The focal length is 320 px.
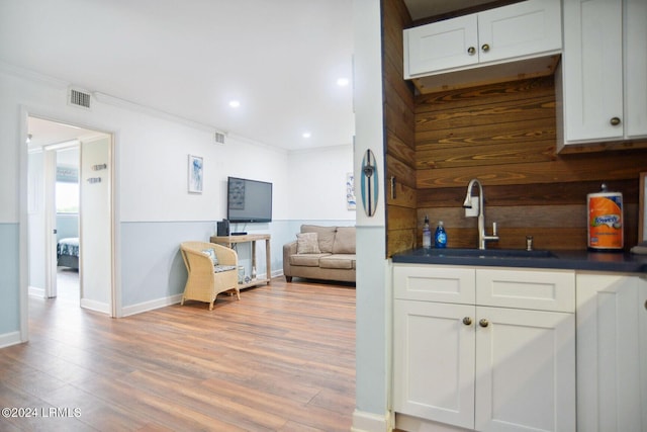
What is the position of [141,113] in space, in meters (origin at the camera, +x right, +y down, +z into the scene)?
(-2.22, -1.24, 3.95)

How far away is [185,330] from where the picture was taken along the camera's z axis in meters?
3.23

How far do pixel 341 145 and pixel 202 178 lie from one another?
8.68 feet

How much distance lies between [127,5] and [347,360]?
2.89 meters

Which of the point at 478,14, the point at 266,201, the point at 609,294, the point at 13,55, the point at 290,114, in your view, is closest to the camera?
the point at 609,294

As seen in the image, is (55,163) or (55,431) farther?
(55,163)

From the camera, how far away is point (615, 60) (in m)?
1.50

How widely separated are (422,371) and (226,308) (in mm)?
2999

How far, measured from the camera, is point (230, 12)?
7.16ft

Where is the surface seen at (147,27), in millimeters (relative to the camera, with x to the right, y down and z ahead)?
(-1272, -1356, 2342)

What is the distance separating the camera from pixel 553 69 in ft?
5.84

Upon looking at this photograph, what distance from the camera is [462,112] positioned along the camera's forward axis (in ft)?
6.73

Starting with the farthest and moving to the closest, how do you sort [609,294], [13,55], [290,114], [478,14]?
[290,114]
[13,55]
[478,14]
[609,294]

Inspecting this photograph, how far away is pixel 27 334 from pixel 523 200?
424 centimetres

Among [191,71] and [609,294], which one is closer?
[609,294]

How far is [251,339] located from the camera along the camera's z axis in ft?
9.71

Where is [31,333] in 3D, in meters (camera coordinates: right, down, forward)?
(-2.86, 1.15, 3.19)

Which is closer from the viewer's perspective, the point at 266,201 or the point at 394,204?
the point at 394,204

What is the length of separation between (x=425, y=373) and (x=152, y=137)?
159 inches

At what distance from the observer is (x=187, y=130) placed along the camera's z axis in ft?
14.9

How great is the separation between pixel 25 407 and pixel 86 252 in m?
2.59

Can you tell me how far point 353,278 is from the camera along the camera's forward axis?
506 cm

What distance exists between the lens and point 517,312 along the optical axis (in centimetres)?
141
